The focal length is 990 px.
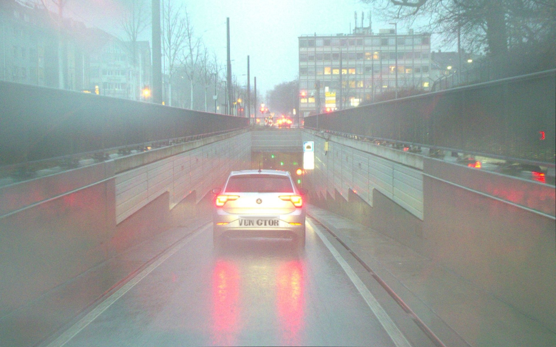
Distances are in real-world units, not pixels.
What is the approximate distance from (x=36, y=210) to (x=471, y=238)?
5.34 meters

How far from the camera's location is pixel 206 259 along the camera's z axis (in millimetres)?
17131

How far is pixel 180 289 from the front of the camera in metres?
16.8

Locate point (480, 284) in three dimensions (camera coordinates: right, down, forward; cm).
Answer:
(244, 135, 1184)

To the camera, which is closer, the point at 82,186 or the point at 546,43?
the point at 82,186

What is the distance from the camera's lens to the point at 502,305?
10109 mm

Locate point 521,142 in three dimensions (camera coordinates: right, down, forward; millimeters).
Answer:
(2649, -291, 10735)

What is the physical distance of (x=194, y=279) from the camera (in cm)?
1709

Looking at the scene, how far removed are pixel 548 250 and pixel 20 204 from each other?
16.2 feet

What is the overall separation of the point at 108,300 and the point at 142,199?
7241 mm

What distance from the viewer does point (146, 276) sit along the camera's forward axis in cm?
1308

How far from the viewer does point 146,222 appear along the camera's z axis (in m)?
18.0

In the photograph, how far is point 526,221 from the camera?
9.56 metres

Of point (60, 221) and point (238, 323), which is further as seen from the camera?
point (238, 323)

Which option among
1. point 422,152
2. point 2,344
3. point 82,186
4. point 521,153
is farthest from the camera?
point 422,152

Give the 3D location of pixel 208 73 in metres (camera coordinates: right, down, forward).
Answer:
(-3.39, -4.79, 49.57)

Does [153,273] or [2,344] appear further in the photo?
[153,273]

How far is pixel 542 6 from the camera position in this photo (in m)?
46.5

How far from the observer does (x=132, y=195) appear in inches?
652

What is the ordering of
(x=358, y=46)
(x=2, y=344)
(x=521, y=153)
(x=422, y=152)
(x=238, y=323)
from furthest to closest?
(x=358, y=46) → (x=422, y=152) → (x=238, y=323) → (x=521, y=153) → (x=2, y=344)

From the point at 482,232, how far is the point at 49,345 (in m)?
5.60

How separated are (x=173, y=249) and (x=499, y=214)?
782cm

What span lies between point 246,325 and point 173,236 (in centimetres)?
197
